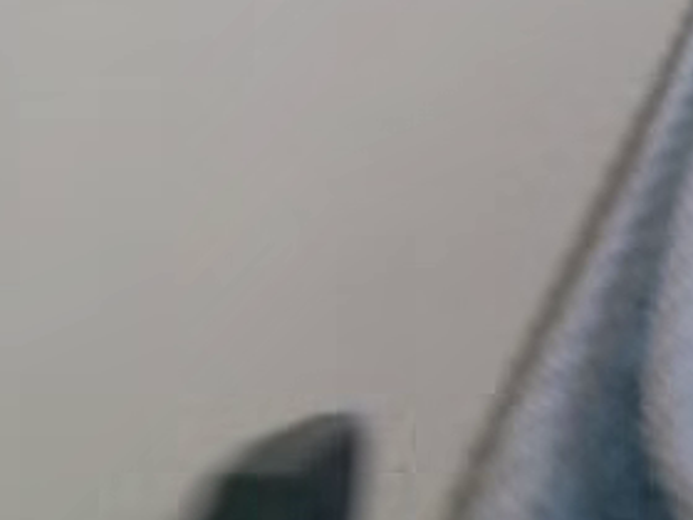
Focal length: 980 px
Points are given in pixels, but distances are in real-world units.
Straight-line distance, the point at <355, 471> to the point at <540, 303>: 0.036m.
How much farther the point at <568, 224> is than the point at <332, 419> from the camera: 0.023m.
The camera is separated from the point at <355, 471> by 0.097m.
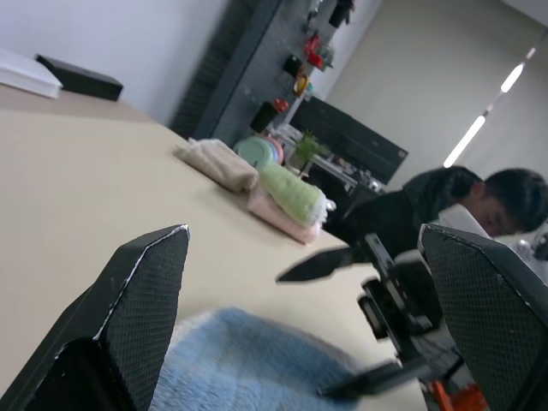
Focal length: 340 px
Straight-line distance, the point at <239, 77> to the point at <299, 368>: 0.993m.
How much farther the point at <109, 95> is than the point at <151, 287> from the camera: 0.605m.
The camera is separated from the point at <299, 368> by 0.245m.
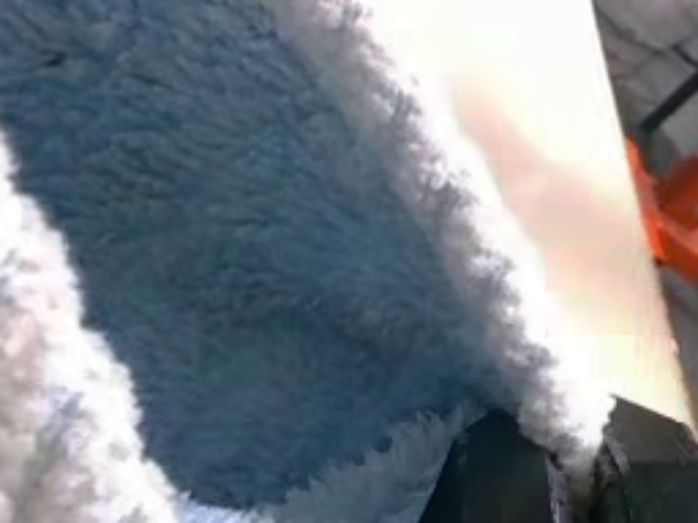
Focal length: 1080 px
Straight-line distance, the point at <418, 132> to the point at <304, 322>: 0.023m.
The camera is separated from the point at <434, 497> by 0.070m.
